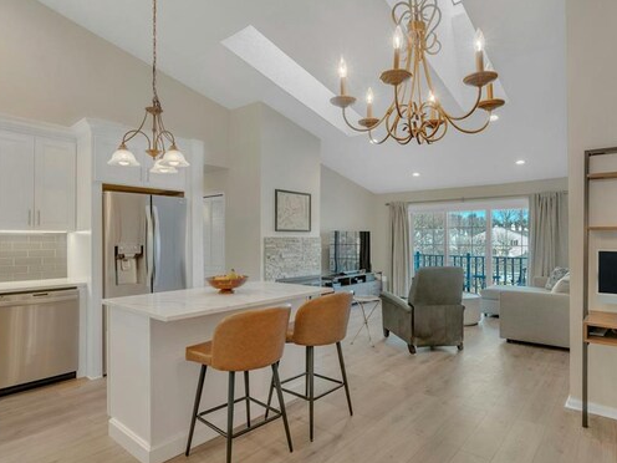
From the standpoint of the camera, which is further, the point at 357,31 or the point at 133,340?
the point at 357,31

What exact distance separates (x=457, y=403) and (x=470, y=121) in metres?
3.51

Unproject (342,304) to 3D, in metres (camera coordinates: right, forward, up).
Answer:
(0.23, 2.49, -0.49)

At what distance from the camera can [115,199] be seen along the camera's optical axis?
12.0ft

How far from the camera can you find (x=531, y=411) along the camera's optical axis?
8.63 ft

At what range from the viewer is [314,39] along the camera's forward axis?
148 inches

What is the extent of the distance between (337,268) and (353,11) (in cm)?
457

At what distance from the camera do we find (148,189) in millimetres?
4164

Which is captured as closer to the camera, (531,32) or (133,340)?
(133,340)

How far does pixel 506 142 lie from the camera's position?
521 cm

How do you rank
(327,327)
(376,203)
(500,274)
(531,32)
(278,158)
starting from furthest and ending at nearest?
(376,203) > (500,274) > (278,158) > (531,32) > (327,327)

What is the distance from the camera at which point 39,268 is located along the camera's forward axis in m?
3.81

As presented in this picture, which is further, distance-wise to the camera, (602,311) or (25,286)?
(25,286)

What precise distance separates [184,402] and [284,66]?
4.00 metres

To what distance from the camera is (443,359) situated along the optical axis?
3.85m

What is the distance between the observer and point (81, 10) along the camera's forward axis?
3818mm

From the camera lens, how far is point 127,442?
2278 millimetres

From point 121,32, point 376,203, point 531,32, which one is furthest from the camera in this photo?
point 376,203

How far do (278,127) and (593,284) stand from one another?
4.09 meters

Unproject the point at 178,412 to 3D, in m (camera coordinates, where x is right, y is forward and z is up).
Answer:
(-0.78, 2.25, -1.09)

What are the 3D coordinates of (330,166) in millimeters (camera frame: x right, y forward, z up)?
(429, 7248, 1253)

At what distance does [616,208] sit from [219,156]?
446cm

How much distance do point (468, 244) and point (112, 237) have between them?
627 cm
